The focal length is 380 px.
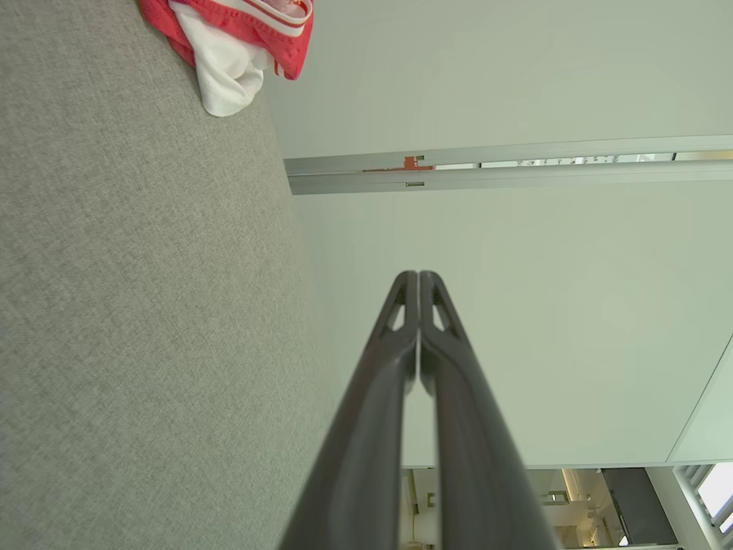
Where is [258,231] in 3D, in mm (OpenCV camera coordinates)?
(-89, -37, 321)

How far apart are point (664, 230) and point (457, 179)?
1.424 ft

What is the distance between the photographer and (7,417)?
0.458 ft

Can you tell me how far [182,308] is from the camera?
22.7 centimetres

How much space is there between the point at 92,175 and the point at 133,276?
50mm

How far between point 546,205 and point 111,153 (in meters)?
0.695

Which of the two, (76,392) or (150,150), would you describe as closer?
(76,392)

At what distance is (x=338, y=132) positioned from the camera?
26.33 inches

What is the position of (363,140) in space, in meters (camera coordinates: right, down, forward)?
(-0.003, -0.245, 0.670)

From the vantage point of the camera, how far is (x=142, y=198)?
0.199m

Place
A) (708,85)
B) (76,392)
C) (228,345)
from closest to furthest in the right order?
(76,392)
(228,345)
(708,85)

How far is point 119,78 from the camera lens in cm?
18.5

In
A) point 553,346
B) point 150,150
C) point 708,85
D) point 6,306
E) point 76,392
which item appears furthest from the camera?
point 553,346

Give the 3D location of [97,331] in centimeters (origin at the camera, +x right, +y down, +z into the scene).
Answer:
(-11.8, 2.5, 17.4)

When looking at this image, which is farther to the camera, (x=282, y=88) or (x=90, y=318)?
(x=282, y=88)

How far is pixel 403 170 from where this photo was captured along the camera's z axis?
27.22 inches

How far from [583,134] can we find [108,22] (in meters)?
0.670

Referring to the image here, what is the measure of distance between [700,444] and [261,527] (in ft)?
4.448

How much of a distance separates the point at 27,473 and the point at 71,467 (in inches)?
0.70

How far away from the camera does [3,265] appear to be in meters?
0.139

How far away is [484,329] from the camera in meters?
0.879

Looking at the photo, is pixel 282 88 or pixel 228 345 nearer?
pixel 228 345

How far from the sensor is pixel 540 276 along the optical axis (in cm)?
77.8
